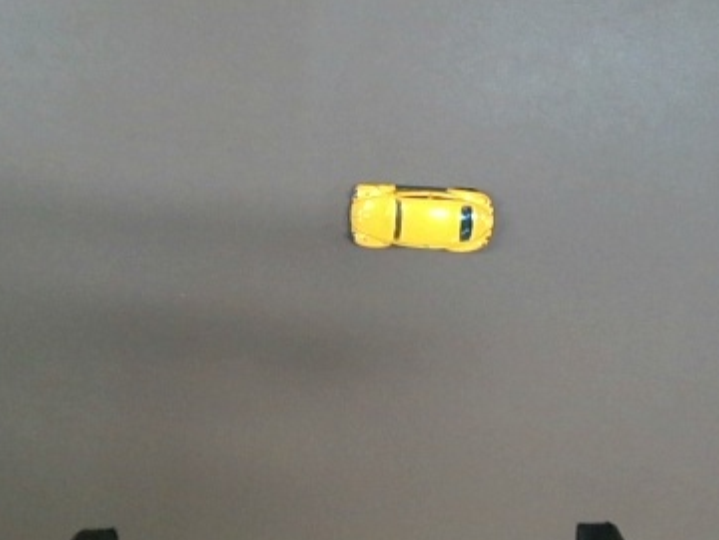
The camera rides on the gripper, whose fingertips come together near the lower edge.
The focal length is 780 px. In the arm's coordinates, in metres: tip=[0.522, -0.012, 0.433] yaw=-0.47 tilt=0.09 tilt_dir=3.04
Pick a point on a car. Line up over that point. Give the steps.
Car: at (422, 217)
Where the gripper would land: (432, 250)
Gap right in the image: about -0.006 m
Gap up in the image: about 0.026 m
Image right, in the arm's axes = (cos(yaw), sin(yaw)) = (cos(-0.47), sin(-0.47)) = (0.892, -0.453)
Image up, in the arm's axes = (-sin(yaw), cos(yaw)) = (0.453, 0.892)
Move = gap right * image right + gap up * image up = -0.006 * (0.892, -0.453) + 0.026 * (0.453, 0.892) = (0.006, 0.026) m
Goal = tip + move = (0.522, -0.012) + (0.006, 0.026) = (0.528, 0.014) m
Distance to move = sqrt(0.006^2 + 0.026^2) = 0.027 m
Lined up already (within 0.02 m)? 0.027 >= 0.02, so no
